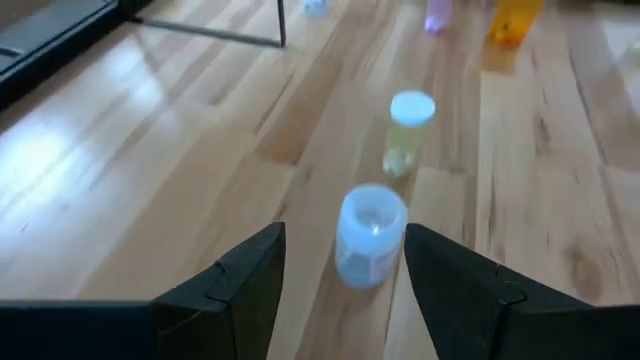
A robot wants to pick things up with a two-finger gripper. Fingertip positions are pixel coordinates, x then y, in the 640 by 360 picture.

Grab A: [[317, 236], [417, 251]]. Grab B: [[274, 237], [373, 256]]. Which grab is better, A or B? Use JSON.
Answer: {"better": "A", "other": "finger_hits_object"}

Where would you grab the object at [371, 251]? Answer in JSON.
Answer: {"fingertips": [[319, 229], [416, 254]]}

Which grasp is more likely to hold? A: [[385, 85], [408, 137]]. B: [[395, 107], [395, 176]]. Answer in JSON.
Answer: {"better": "B", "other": "finger_hits_object"}

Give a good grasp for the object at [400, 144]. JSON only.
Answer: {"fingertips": [[369, 131], [440, 148]]}

